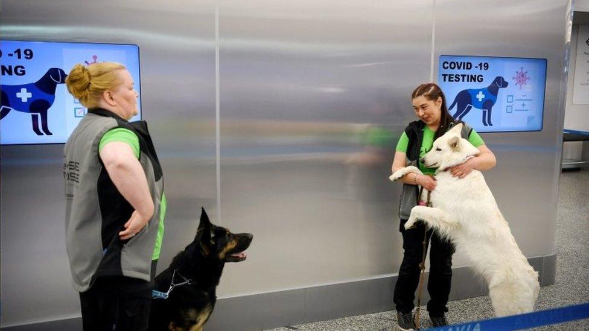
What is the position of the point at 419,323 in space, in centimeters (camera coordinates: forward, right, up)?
(346, 89, -112)

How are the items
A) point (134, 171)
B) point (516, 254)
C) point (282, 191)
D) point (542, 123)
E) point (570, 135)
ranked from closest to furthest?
point (134, 171) < point (516, 254) < point (282, 191) < point (542, 123) < point (570, 135)

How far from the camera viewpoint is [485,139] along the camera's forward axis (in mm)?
3854

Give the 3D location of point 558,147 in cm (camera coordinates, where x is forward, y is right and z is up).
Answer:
(408, 222, 15)

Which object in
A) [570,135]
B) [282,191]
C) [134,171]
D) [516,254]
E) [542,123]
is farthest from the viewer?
[570,135]

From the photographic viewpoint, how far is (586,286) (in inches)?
164

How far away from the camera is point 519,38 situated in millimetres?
3826

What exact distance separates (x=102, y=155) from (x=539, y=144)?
355 cm

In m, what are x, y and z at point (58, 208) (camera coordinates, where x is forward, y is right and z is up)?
(2.84, -1.37, -0.25)

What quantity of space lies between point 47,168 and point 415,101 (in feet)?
7.17

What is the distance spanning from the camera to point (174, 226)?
3.10 m

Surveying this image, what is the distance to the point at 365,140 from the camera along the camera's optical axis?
347cm

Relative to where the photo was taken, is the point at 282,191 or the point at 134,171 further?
the point at 282,191

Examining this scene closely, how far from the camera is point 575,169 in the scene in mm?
9984

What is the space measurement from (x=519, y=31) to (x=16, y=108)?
3562mm

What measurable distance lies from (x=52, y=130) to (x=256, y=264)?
152 centimetres

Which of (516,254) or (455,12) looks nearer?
(516,254)

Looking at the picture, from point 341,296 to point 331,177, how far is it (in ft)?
2.89

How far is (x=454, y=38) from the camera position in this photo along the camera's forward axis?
3.62 m

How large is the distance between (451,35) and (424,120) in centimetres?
98

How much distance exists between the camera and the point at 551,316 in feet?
8.50

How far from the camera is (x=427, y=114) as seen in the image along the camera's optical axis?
9.67 ft

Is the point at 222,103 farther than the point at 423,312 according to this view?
No
